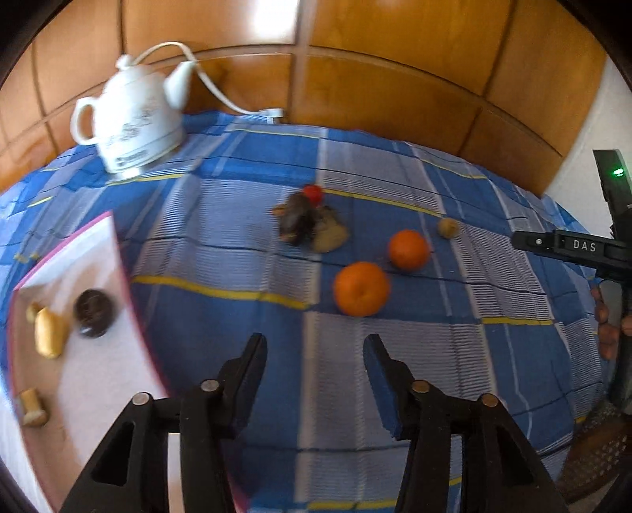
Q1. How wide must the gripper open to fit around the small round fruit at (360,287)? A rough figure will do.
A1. 4 centimetres.

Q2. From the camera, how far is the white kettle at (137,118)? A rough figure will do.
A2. 21 centimetres.

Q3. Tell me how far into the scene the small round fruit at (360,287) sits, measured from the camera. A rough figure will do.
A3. 17 centimetres.

